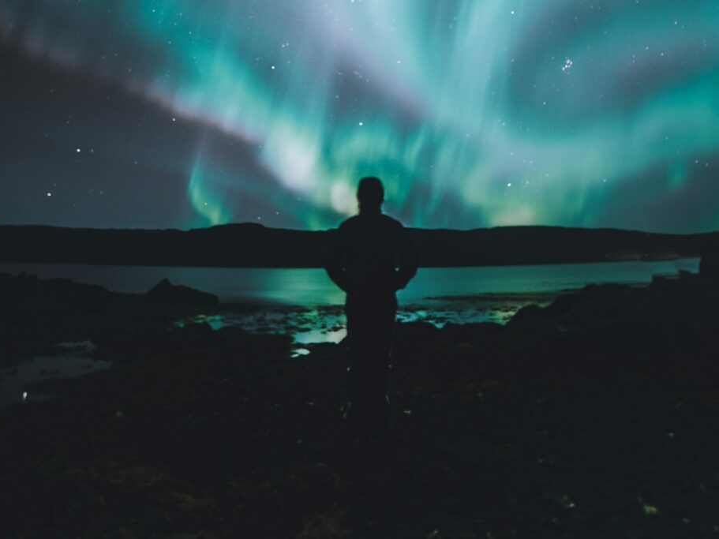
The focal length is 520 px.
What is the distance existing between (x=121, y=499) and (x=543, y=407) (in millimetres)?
6418

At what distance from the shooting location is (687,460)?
5.94 metres

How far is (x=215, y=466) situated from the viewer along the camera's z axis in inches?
247

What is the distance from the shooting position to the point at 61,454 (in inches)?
264

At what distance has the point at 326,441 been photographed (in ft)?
22.4

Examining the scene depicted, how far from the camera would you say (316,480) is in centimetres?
554

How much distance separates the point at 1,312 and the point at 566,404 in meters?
26.1

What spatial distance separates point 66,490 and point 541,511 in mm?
4734

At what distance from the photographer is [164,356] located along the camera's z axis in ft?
50.7

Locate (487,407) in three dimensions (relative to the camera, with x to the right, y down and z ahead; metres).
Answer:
(2.18, 2.35, 8.71)

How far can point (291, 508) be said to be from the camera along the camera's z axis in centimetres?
502

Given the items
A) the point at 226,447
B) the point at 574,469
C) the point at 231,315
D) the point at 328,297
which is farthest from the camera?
the point at 328,297

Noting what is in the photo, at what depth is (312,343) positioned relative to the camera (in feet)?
62.3

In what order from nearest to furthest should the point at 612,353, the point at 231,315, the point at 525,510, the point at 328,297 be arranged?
the point at 525,510
the point at 612,353
the point at 231,315
the point at 328,297

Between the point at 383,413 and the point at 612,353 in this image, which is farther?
the point at 612,353

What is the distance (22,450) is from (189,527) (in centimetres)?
372

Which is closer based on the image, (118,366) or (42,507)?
(42,507)

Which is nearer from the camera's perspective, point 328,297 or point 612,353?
point 612,353

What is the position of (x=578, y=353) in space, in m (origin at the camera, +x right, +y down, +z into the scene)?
(4.79, 1.85, 11.18)

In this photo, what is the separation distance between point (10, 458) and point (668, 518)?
24.6ft

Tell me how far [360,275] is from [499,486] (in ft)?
9.58

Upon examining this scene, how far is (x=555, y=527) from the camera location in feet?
14.6

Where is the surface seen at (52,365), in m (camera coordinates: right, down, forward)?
(-8.80, 2.77, 15.01)
